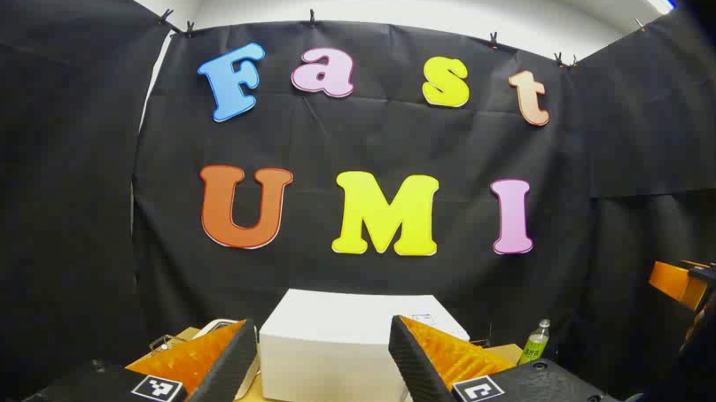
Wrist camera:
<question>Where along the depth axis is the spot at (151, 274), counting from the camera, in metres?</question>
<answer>0.809m</answer>
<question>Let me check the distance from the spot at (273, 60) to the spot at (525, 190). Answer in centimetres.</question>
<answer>113.0cm</answer>
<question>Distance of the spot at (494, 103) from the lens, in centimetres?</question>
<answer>99.8cm</answer>
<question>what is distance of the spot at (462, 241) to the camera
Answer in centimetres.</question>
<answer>94.5cm</answer>
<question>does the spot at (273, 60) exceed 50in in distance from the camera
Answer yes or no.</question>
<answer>no</answer>
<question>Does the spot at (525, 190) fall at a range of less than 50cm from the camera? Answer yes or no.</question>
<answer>no</answer>
